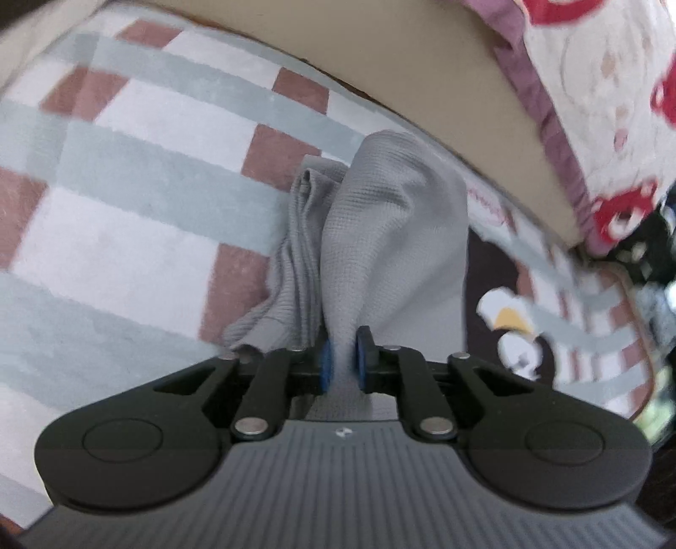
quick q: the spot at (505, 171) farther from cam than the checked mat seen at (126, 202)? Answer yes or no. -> Yes.
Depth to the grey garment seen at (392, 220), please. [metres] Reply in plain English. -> Close to 0.182 metres.
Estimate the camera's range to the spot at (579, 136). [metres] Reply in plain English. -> The camera is 0.407 metres from the spot at (579, 136).
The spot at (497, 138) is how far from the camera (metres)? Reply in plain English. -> I'd say 0.461 metres.
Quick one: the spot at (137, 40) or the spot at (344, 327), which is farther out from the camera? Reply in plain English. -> The spot at (137, 40) is the farther one.
